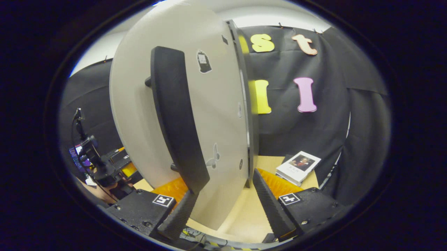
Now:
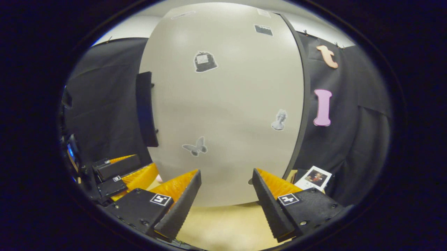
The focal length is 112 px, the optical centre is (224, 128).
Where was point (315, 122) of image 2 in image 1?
[300, 109]
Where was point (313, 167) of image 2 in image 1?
[300, 152]
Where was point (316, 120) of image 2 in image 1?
[300, 107]
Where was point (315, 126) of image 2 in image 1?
[300, 113]
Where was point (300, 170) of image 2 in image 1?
[287, 156]
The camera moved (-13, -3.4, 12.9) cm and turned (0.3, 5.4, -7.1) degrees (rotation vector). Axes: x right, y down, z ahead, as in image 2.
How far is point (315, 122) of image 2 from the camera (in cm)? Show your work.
Match in image 1: (300, 109)
Lens distortion: too large to triangulate
Estimated depth ≈ 56.3 cm
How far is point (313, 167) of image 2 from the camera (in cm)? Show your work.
Match in image 1: (300, 152)
Lens distortion: too large to triangulate
Estimated depth ≈ 44.6 cm
